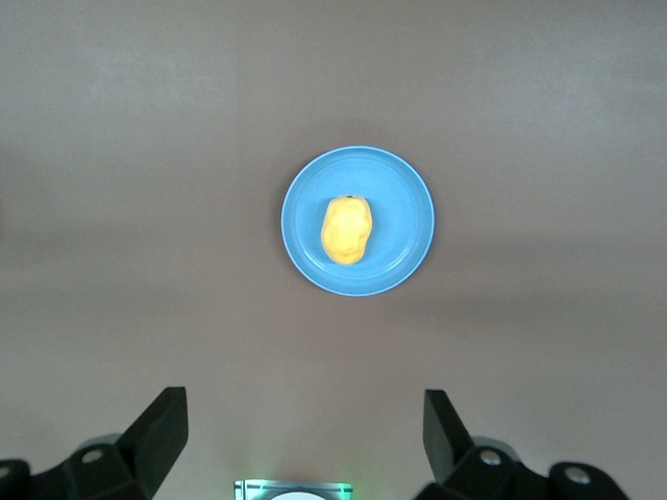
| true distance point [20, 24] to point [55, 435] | 59 cm |
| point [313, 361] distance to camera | 60 cm |
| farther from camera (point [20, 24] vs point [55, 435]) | point [55, 435] |
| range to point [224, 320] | 58 cm |
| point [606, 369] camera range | 60 cm |
